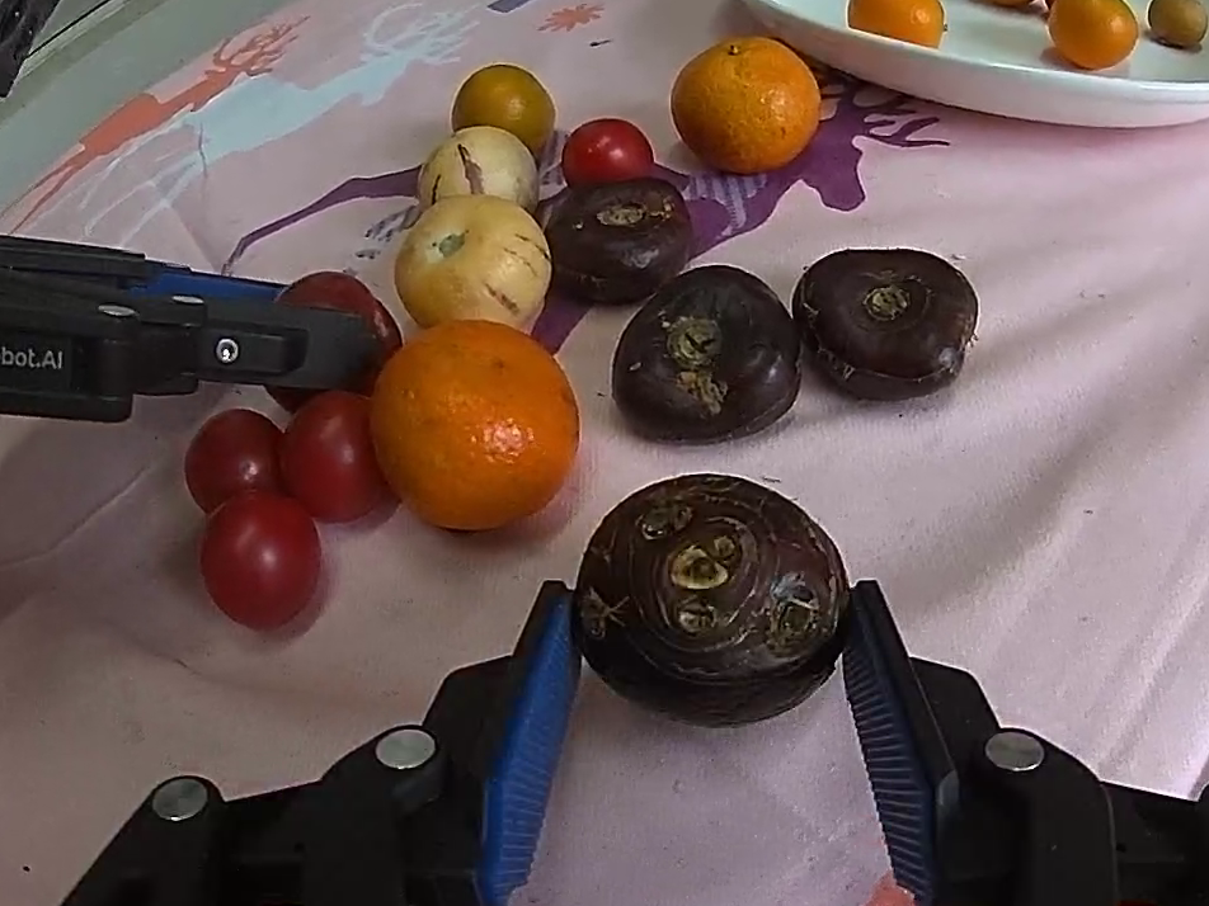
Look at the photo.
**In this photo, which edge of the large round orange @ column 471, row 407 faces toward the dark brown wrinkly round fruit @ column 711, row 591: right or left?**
right

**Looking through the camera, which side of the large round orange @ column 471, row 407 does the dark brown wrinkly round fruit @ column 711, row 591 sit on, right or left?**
right

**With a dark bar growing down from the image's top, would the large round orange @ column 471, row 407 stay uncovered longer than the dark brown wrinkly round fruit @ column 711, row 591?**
no

